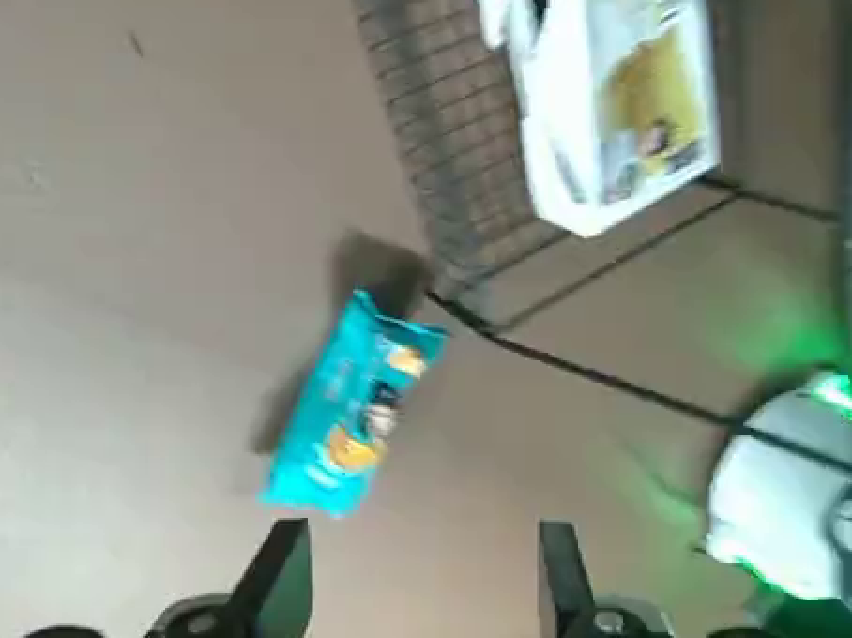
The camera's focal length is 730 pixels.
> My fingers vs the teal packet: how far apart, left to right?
left 36 mm
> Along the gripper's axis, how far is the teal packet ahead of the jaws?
about 194 mm
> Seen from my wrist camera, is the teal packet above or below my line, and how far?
up 3 mm
